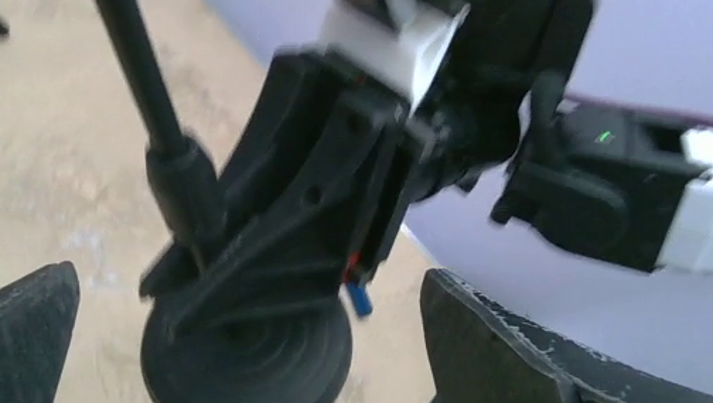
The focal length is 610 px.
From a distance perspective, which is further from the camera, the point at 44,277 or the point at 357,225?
the point at 357,225

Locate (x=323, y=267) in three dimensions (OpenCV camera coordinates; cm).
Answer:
(-1.5, 2.9, 27.1)

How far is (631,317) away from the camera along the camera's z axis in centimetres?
69.5

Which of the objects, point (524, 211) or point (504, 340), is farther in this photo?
point (524, 211)

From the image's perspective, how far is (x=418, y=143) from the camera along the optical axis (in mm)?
243

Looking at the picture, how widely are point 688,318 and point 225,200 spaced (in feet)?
1.898

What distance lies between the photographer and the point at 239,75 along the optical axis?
0.700m

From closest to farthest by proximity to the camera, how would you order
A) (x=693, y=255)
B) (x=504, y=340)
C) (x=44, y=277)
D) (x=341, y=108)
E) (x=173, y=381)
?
(x=504, y=340), (x=44, y=277), (x=341, y=108), (x=173, y=381), (x=693, y=255)

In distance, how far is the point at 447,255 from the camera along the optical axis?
2.548 ft

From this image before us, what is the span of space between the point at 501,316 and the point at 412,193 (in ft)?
0.522

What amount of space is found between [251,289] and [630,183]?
0.177 metres

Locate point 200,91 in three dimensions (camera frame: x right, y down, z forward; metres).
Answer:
(-0.169, -0.119, 0.638)

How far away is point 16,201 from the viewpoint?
0.427 m

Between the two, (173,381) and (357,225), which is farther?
(173,381)

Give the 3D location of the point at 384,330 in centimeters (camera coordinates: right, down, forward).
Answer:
(2.4, 12.3, 59.9)

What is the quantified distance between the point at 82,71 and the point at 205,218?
40.0 cm

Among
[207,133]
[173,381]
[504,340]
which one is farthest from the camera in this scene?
[207,133]

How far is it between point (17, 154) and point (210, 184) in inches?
12.45

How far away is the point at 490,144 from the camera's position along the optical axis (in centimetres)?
32.3

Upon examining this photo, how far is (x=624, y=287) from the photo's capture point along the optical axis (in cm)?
68.8

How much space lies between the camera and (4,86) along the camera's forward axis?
1.568 ft

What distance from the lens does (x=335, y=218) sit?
258 millimetres

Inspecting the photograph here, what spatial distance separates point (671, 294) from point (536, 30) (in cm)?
48.1
